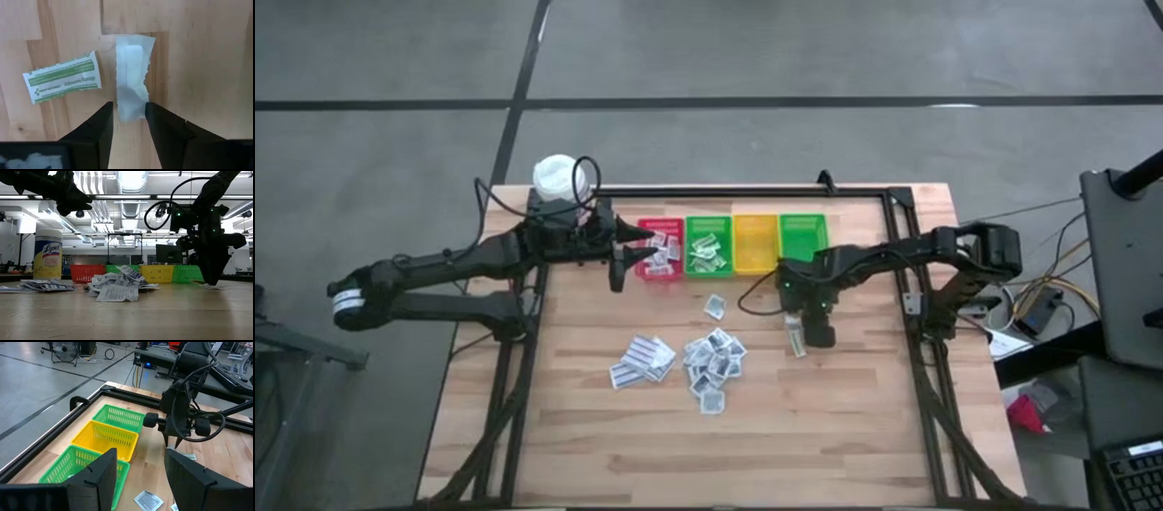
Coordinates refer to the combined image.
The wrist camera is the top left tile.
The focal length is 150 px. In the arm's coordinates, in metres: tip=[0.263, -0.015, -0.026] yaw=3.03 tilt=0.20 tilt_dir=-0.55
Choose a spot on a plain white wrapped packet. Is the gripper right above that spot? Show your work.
Plain white wrapped packet: pixel (132, 74)
Spot straight below the gripper: (135, 110)
Error right in the image ≈ -0.002 m
Error up in the image ≈ 0.027 m
Image right, in the arm's axes = (cos(yaw), sin(yaw)) = (cos(3.03), sin(3.03)) = (-0.994, 0.111)
Image up, in the arm's axes = (-sin(yaw), cos(yaw)) = (-0.111, -0.994)
Move = error right * image right + error up * image up = -0.002 * (-0.994, 0.111) + 0.027 * (-0.111, -0.994) = (-0.001, -0.027) m
Target = tip + move = (0.263, -0.015) + (-0.001, -0.027) = (0.262, -0.042) m
Distance to move = sqrt((-0.001)^2 + (-0.027)^2) = 0.027 m
Lined up (within 0.02 m)? 0.027 >= 0.02, so no
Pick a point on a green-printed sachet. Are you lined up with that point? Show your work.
Green-printed sachet: pixel (62, 80)
Spot straight below the gripper: (135, 110)
Error right in the image ≈ -0.050 m
Error up in the image ≈ 0.022 m
Image right, in the arm's axes = (cos(yaw), sin(yaw)) = (cos(3.03), sin(3.03)) = (-0.994, 0.111)
Image up, in the arm's axes = (-sin(yaw), cos(yaw)) = (-0.111, -0.994)
Move = error right * image right + error up * image up = -0.050 * (-0.994, 0.111) + 0.022 * (-0.111, -0.994) = (0.047, -0.027) m
Target = tip + move = (0.263, -0.015) + (0.047, -0.027) = (0.310, -0.042) m
Distance to move = sqrt(0.047^2 + (-0.027)^2) = 0.054 m
Lined up (within 0.02 m)? 0.054 >= 0.02, so no
